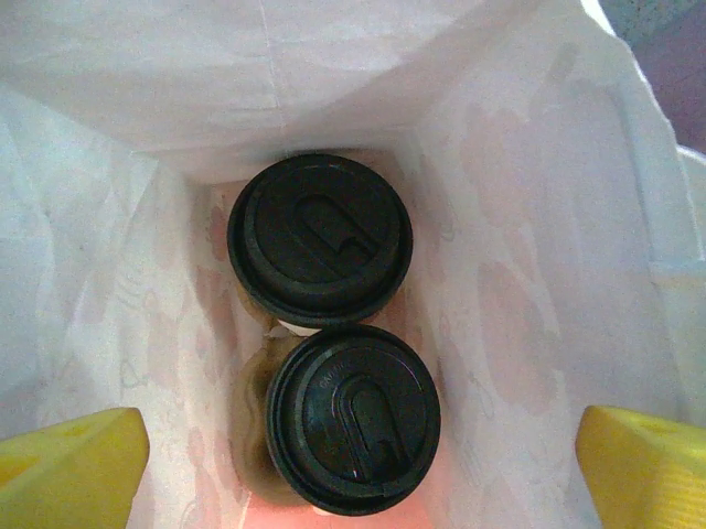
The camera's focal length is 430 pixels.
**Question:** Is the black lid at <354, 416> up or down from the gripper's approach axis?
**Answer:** Down

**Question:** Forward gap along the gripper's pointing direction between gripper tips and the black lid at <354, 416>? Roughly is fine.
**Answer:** 0.08 m

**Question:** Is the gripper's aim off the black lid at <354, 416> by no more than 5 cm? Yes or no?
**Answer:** No

